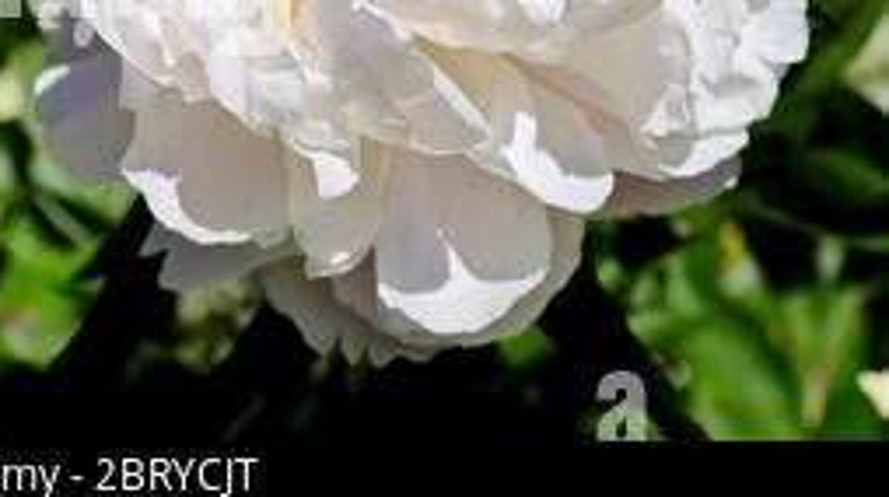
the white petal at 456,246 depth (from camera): 62 centimetres.
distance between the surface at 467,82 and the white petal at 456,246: 3 centimetres.
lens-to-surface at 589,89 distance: 63 centimetres.
